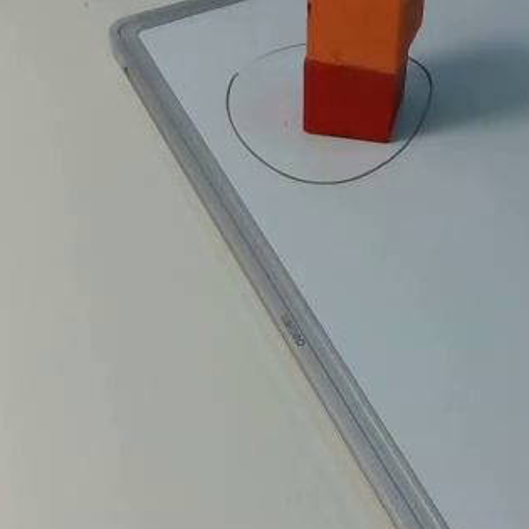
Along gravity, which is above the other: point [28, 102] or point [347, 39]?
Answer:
The one that's higher is point [347, 39].
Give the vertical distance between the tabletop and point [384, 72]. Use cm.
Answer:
Relative to the tabletop, the height of point [384, 72] is 5.6 cm.
